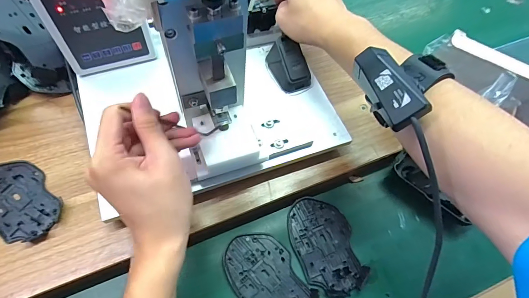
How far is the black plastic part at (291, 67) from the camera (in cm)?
42.0
